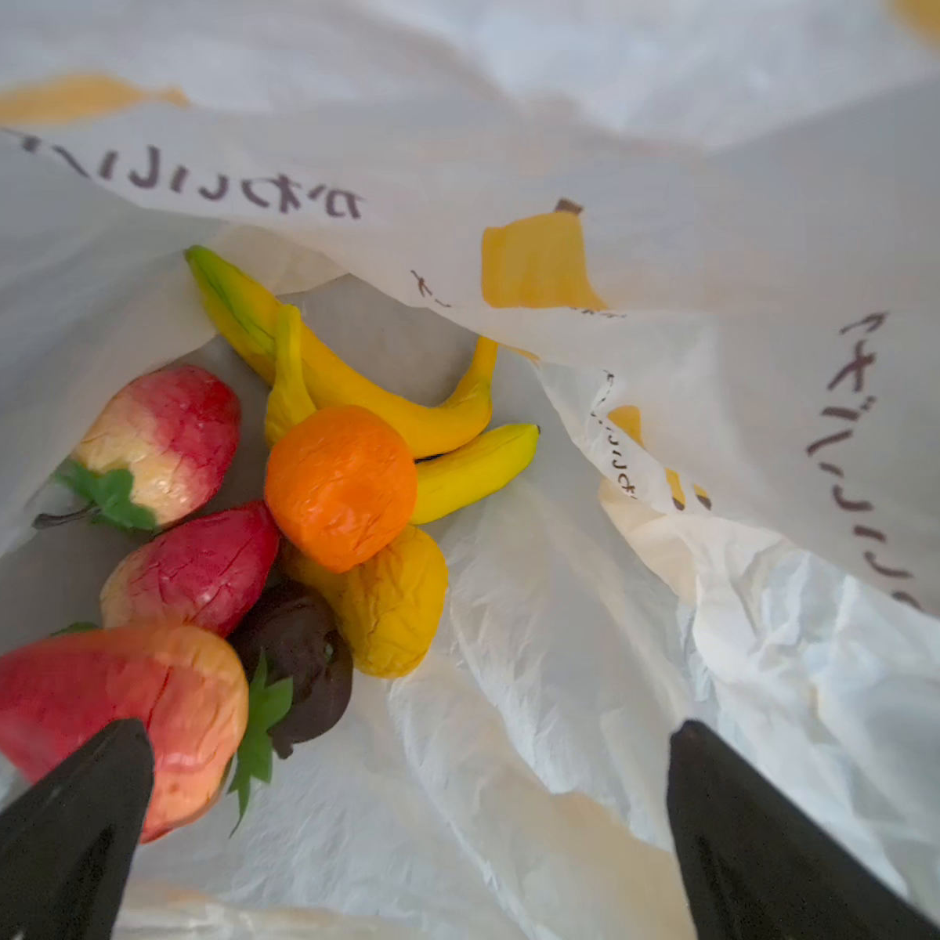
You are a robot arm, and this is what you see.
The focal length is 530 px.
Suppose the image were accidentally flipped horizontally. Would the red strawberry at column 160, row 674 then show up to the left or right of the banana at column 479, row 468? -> Right
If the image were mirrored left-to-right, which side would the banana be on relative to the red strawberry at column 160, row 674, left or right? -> Left
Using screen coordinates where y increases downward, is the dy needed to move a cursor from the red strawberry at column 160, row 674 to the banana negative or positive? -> Negative
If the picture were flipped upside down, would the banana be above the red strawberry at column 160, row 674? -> No
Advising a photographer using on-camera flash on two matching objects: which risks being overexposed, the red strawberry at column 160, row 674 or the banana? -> The red strawberry
